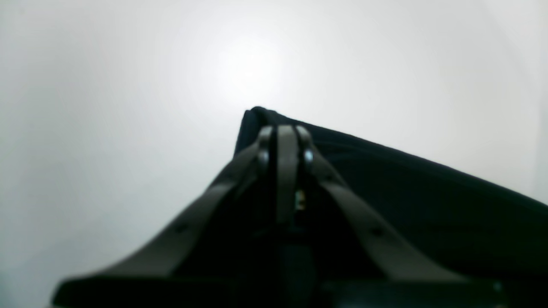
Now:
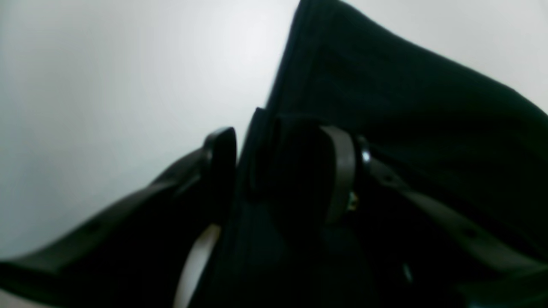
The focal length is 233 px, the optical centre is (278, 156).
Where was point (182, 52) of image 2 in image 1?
[130, 184]
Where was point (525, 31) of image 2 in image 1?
[468, 121]
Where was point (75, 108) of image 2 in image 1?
[25, 248]
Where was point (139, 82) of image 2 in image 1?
[87, 217]
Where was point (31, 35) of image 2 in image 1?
out of view
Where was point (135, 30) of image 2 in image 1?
[83, 167]
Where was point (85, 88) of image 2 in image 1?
[34, 228]
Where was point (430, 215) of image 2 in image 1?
on the gripper
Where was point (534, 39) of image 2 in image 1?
[477, 128]
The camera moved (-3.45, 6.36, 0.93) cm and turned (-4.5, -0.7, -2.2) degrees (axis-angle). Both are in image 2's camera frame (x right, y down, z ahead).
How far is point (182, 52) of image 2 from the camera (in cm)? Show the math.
Match in image 1: (130, 184)
Lens distortion: small
Without the rotation = (130, 184) rotated by (4.5, 0.7, 2.2) degrees = (134, 160)
Shift in y = 160 - 52 = 108 px
Pixels from centre = 160 - 156 = 4 px
Depth = (focal length × move down - pixels from centre × move ahead) / shift = (233 × 6.36 - 4 × 0.93) / 108 = (1481.88 - 3.72) / 108 = 1478.16 / 108 = 13.7 cm
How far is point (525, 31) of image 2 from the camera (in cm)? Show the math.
Match in image 1: (468, 121)
Lens distortion: too large to triangulate
Estimated depth ≈ 18.5 cm
